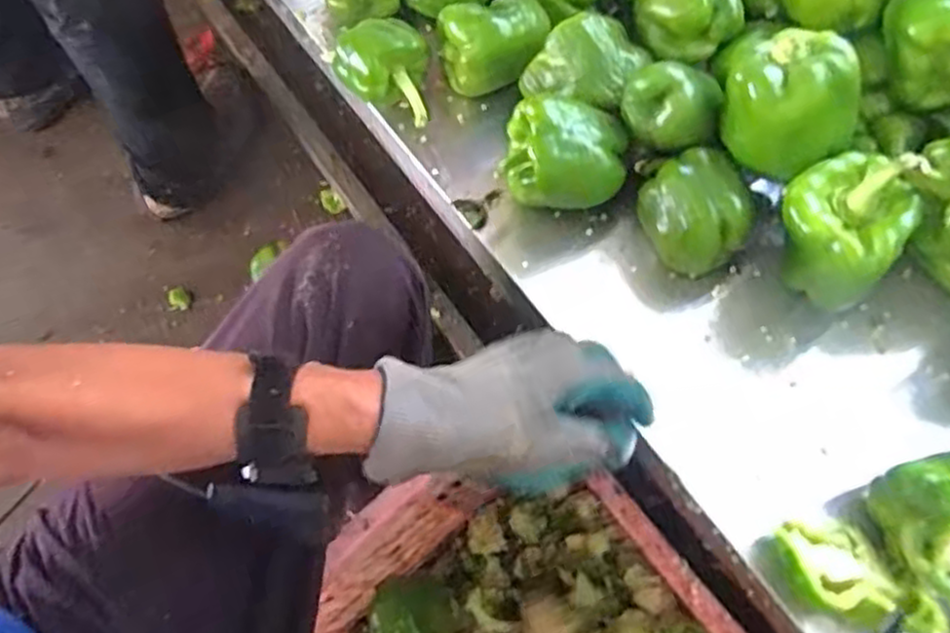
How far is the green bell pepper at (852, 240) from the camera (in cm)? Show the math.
Opposite edges: (848, 150), (848, 309)
Real size ≈ 9.9 cm
Apparent size = 309 − 150 = 159 px
Focal length ≈ 740 px
Depth = focal length × real size / apparent size = 740 × 9.9 / 159 = 46.1 cm
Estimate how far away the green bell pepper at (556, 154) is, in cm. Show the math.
Opposite edges: (500, 168), (628, 168)
Real size ≈ 9.1 cm
Apparent size = 628 − 500 = 128 px
Depth = focal length × real size / apparent size = 740 × 9.1 / 128 = 52.6 cm
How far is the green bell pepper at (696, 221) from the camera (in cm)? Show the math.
Opposite edges: (669, 157), (725, 268)
Real size ≈ 8.8 cm
Apparent size = √((725 − 669)² + (268 − 157)²) = 124 px
Depth = focal length × real size / apparent size = 740 × 8.8 / 124 = 52.5 cm
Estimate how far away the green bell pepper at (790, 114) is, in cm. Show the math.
Opposite edges: (787, 27), (787, 182)
Real size ≈ 10.1 cm
Apparent size = 182 − 27 = 155 px
Depth = focal length × real size / apparent size = 740 × 10.1 / 155 = 48.2 cm
